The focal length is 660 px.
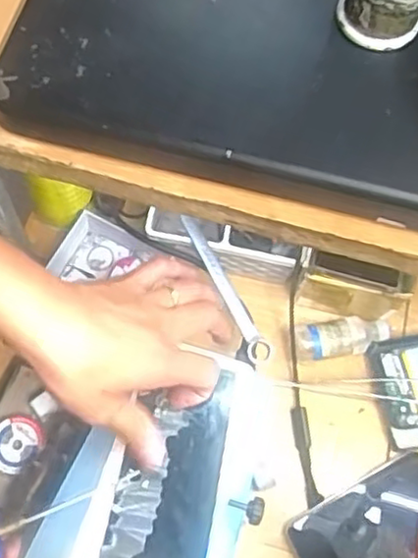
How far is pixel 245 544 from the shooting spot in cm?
58.8

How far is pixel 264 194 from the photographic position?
10.32 inches

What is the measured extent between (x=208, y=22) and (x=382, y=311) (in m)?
0.423

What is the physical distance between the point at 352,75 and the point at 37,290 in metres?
0.236

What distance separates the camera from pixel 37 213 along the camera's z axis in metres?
0.664

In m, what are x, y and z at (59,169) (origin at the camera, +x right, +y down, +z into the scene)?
(-0.062, -0.046, 0.270)

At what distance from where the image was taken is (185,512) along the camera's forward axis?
0.471 metres

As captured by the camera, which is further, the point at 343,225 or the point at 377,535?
the point at 377,535

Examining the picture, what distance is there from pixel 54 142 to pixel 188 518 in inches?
11.86

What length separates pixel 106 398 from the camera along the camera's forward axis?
1.403 feet

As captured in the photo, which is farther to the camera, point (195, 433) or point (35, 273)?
point (195, 433)

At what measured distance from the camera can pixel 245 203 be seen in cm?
26.2

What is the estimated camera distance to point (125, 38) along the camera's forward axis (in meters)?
0.262

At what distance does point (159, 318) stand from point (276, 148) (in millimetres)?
235

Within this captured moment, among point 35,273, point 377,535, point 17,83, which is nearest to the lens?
point 17,83

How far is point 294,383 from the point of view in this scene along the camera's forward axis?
2.059 feet

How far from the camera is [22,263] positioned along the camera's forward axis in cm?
40.2

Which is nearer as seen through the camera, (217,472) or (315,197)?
(315,197)

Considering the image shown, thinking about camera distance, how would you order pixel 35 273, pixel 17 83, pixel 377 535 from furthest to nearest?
pixel 377 535, pixel 35 273, pixel 17 83

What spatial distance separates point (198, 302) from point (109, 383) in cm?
9.8

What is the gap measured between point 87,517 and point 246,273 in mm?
286

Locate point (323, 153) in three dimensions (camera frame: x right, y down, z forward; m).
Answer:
(0.043, -0.048, 0.247)

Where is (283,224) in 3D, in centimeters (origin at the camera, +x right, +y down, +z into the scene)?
(3.0, -2.2, 26.5)
